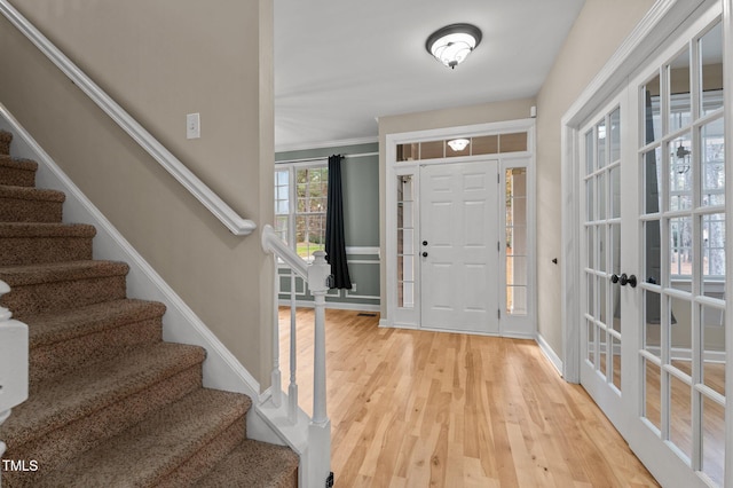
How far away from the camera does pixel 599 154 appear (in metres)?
2.20

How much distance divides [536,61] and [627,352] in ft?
7.67

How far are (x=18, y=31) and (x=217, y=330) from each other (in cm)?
207

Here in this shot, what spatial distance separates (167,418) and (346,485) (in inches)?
32.4

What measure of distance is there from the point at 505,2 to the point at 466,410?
8.54 feet

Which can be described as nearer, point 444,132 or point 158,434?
point 158,434

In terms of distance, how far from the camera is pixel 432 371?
9.12ft

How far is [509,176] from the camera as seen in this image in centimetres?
371

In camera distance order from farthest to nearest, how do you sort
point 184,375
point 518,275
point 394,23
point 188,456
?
point 518,275 → point 394,23 → point 184,375 → point 188,456

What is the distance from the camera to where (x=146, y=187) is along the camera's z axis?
169cm

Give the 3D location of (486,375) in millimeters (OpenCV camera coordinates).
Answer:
(960, 1052, 2705)

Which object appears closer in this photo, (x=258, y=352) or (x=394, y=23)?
(x=258, y=352)

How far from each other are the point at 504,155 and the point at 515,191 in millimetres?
419

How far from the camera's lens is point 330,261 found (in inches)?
200

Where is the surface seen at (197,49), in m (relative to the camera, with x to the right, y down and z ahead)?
(-0.81, -0.93, 1.61)

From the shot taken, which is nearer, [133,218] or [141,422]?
[141,422]

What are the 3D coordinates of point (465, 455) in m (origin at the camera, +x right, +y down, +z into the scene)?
(0.50, 1.08, 1.72)

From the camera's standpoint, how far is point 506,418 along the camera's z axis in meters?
2.06

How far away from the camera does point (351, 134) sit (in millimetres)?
4848

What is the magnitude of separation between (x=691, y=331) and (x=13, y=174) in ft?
10.7

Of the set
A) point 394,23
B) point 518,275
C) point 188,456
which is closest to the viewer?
point 188,456

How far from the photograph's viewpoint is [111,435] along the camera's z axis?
3.87ft

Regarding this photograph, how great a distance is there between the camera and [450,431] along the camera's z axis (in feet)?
6.32
